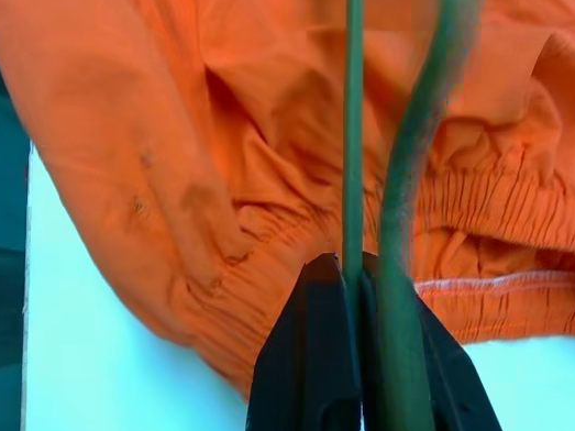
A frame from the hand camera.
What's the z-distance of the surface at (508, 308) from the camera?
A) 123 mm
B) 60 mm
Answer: A
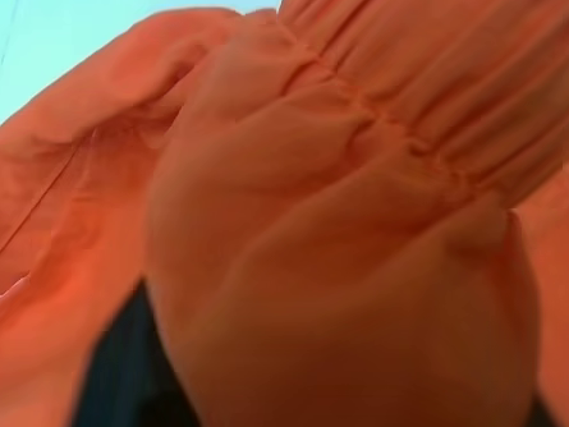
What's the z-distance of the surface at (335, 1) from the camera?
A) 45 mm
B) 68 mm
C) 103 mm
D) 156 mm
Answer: B
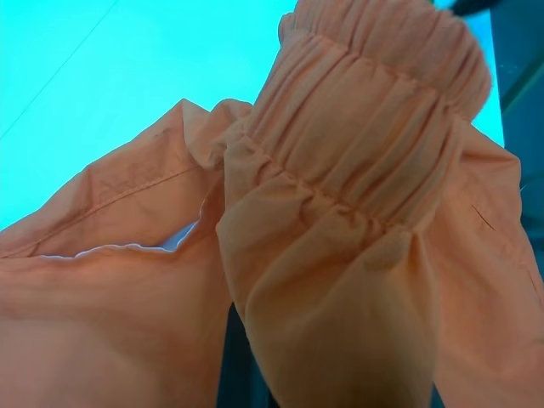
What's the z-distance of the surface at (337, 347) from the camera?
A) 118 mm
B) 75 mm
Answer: B
